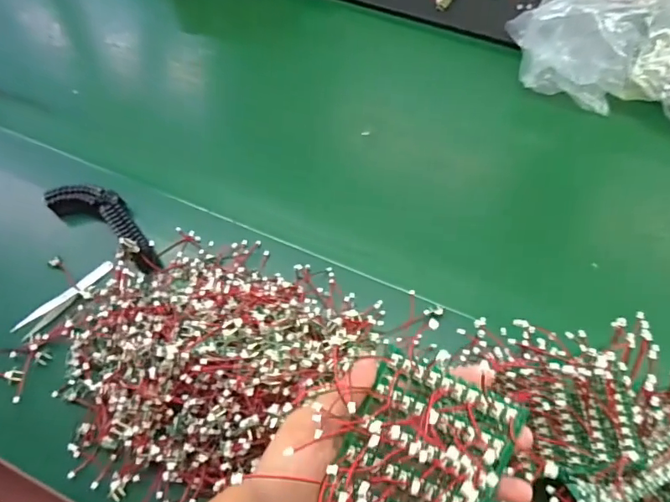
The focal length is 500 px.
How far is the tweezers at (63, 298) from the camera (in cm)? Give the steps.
Opposite edges: (14, 333), (112, 262)
Actual size across the view ≈ 11.9 cm
Size in pixels = sqrt((112 - 14)^2 + (333 - 262)^2) = 121 px
Depth = focal length * actual size / size in pixels = 500 * 11.9 / 121 = 49.2 cm
